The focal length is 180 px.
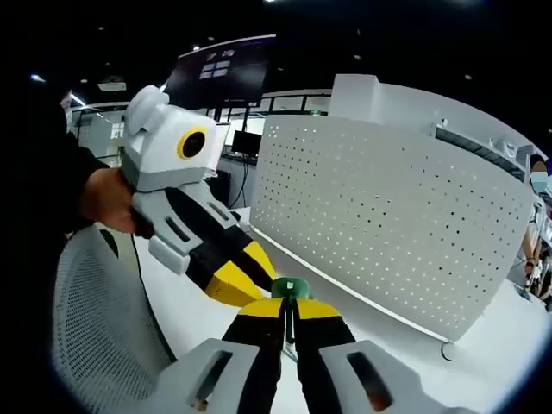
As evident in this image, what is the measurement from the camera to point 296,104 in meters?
3.873

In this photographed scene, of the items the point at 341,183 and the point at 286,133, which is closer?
the point at 341,183

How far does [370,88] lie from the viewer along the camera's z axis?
2.113 metres

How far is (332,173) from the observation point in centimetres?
38.4

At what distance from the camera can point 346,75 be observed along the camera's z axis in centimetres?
230.0

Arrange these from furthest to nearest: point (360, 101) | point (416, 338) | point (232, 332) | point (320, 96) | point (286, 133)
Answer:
1. point (320, 96)
2. point (360, 101)
3. point (286, 133)
4. point (416, 338)
5. point (232, 332)

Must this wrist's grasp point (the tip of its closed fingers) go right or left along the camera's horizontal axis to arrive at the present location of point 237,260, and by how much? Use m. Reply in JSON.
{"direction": "left", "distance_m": 0.049}

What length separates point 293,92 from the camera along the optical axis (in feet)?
12.251

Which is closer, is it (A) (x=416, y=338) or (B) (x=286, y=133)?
(A) (x=416, y=338)

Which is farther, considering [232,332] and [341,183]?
[341,183]

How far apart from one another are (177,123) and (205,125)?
2.5cm

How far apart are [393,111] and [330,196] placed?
271.6 cm

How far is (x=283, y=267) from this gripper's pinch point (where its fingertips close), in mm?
323

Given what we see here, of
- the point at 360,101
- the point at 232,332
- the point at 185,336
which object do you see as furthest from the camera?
the point at 360,101

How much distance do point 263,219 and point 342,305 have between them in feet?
1.123

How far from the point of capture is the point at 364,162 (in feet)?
1.082

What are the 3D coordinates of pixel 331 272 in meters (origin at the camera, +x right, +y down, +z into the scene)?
(0.112, 0.149, 0.415)

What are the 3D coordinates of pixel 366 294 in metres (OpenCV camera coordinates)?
(0.183, 0.189, 0.356)

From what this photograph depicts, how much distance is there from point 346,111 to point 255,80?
241.9 centimetres

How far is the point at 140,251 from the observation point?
1.140 ft

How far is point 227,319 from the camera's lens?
263 millimetres

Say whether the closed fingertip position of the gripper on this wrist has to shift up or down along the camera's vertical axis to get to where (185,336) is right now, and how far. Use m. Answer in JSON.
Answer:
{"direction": "down", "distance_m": 0.140}

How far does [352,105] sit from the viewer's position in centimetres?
236.2

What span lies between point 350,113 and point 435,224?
2.755m

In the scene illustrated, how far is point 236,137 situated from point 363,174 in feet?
9.111

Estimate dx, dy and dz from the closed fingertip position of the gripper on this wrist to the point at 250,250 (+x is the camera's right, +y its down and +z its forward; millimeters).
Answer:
(-40, -23, 19)

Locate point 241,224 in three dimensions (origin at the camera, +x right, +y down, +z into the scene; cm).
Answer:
(-15.1, 4.5, 61.1)
